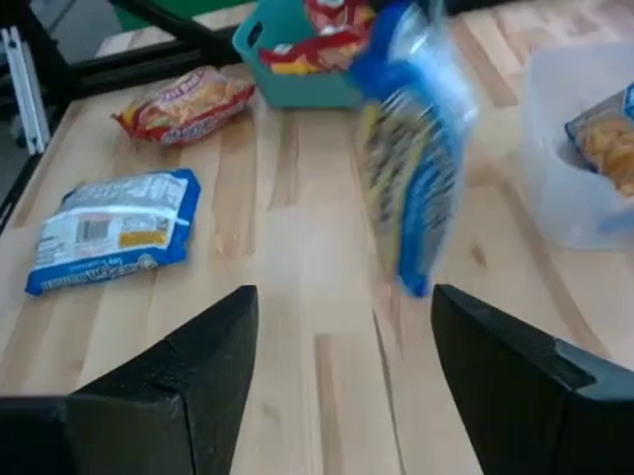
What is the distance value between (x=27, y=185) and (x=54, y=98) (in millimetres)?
165

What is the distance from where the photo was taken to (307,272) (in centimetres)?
33.4

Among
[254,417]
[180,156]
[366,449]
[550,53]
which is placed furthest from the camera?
[180,156]

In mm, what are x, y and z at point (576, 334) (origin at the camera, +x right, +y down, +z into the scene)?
(161, 60, 267)

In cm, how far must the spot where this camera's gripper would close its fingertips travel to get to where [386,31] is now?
10.5

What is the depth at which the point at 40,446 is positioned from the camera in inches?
1.35

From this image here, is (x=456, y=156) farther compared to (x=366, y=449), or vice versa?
(x=366, y=449)

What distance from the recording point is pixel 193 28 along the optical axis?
1.770 ft

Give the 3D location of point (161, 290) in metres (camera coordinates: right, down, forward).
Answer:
(-0.127, 0.044, 0.349)

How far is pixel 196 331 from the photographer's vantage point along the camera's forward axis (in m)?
0.077

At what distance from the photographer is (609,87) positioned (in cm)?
34.2

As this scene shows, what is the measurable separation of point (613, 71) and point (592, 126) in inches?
2.24

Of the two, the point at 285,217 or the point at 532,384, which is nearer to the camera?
the point at 532,384

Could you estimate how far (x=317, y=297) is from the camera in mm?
319

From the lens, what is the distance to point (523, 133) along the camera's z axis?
0.350 metres

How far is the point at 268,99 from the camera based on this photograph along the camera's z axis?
0.470 metres

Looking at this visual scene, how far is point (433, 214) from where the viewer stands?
16.9cm

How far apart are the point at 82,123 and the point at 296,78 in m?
0.307

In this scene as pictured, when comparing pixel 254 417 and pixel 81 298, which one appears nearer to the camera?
pixel 254 417

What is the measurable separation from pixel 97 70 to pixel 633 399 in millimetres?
693

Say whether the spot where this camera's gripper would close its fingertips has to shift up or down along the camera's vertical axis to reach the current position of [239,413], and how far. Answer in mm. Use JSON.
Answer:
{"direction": "down", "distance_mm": 18}

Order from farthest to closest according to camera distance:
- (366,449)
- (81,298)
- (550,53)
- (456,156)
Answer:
(81,298) > (550,53) > (366,449) > (456,156)

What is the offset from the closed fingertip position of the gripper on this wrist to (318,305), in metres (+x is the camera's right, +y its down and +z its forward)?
(-0.008, 0.031, 0.205)

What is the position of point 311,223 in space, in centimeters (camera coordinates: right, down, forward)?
(-0.5, -1.2, 36.6)

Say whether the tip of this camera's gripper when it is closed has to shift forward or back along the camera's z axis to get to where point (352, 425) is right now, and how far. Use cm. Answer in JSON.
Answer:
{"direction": "forward", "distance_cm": 14.8}

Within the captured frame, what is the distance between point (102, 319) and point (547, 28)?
0.547 metres

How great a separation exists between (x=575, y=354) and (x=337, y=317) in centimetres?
23.9
